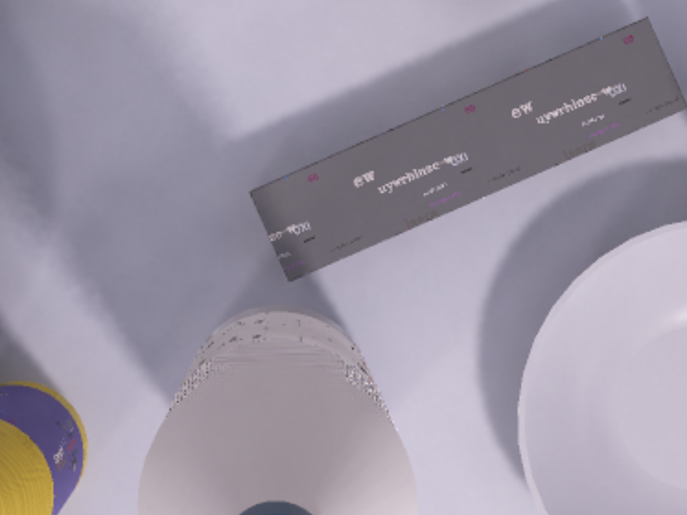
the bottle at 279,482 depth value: 42.0 cm
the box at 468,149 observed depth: 66.4 cm
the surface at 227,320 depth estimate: 69.5 cm
